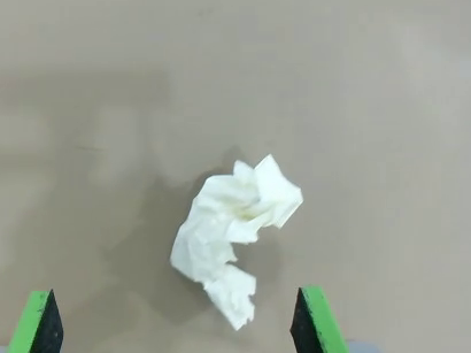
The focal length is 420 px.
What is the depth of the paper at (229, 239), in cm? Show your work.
Real span ≈ 6.1 cm
Edge pixels: (207, 293), (264, 158)
Span in pixels = √((264 - 207)² + (293 - 158)²) = 147 px
Depth = focal length × real span / span in pixels = 420 × 6.1 / 147 = 17.4 cm
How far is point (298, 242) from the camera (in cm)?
20.8
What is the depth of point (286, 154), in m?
0.203
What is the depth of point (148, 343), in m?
0.197
